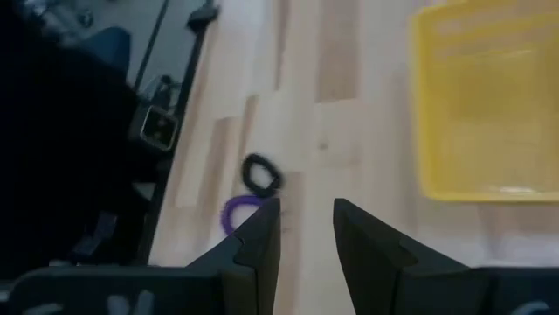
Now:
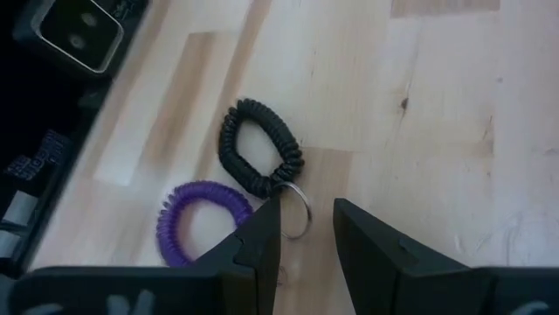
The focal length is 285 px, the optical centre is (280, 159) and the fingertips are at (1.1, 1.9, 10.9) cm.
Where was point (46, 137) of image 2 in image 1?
[143, 188]
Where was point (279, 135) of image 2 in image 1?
[269, 168]
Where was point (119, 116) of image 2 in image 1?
[182, 171]
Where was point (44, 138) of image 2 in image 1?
[142, 189]
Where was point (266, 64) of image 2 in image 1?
[259, 133]
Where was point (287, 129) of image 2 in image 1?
[273, 164]
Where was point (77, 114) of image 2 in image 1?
[155, 174]
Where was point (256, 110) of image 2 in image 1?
[256, 158]
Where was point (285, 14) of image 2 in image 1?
[265, 105]
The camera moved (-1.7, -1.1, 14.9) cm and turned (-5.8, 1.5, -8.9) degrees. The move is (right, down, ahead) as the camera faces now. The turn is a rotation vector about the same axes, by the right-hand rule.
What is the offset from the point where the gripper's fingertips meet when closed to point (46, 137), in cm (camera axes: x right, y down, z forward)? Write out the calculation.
Same point in image 1: (143, 188)
Lens distortion: small
Corrected for the turn = (143, 188) rotated by (5.8, -1.5, 8.9) degrees = (133, 137)
Shift in x = 133 - 46 = 87 px
Pixels from centre = 133 - 280 = -147 px
Depth = (focal length · move right - pixels from centre · move ahead) / shift = (285 · (-1.7) - (-147) · 14.9) / 87 = (-484.5 - (-2190.3)) / 87 = 1705.8 / 87 = 19.6 cm
Right of the camera ≈ -16.4 cm
Down from the camera ≈ -1.6 cm
Offset = (right, down, depth) - fingertips = (-16.4, -1.6, 19.6) - (1.1, 1.9, 10.9) = (-17.5, -3.5, 8.7) cm
Between the fingers? no
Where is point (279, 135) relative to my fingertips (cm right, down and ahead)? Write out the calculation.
Same point in image 1: (269, 168)
Lens distortion: small
Corrected for the turn = (269, 168) rotated by (5.8, -1.5, 8.9) degrees = (262, 137)
Shift in x = 262 - 279 = -17 px
Pixels from centre = 262 - 280 = -18 px
Depth = (focal length · move right - pixels from centre · move ahead) / shift = (285 · (-1.7) - (-18) · 14.9) / (-17) = (-484.5 - (-268.2)) / (-17) = -216.3 / (-17) = 12.7 cm
Right of the camera = (x - centre x) · depth / focal length = (279 - 280) · 12.7 / 285 = 0.0 cm
Down from the camera = (y - centre y) · depth / focal length = (135 - 159) · 12.7 / 285 = -1.1 cm
Offset = (right, down, depth) - fingertips = (0.0, -1.1, 12.7) - (1.1, 1.9, 10.9) = (-1.1, -3.0, 1.8) cm
Between the fingers? no
